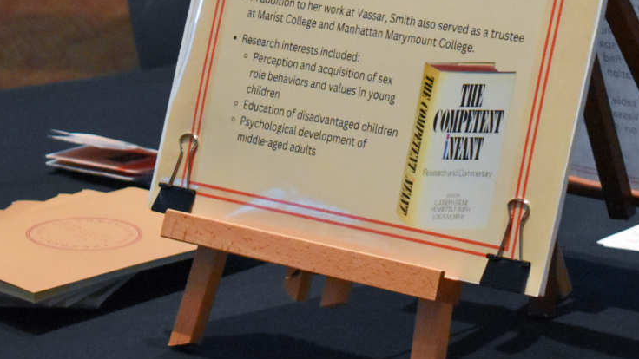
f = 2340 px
[INFO] width of the black binder clip at (503, 264) in scene: 20 mm
